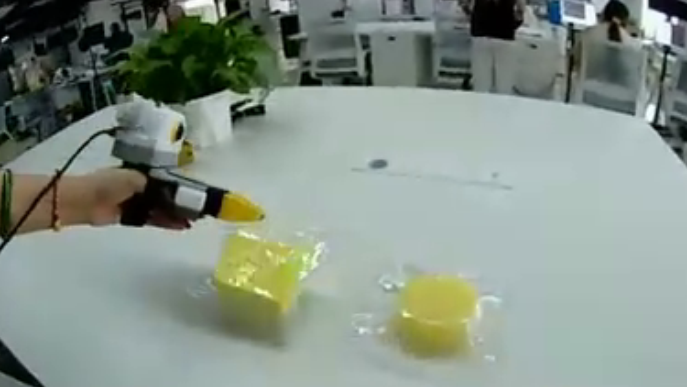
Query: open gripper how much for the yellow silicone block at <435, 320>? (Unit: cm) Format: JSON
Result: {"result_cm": 7.8}
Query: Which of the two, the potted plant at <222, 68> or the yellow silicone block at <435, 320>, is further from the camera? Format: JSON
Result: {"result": "potted plant"}
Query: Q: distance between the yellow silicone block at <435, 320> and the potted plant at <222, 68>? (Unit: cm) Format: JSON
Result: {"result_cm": 71.5}
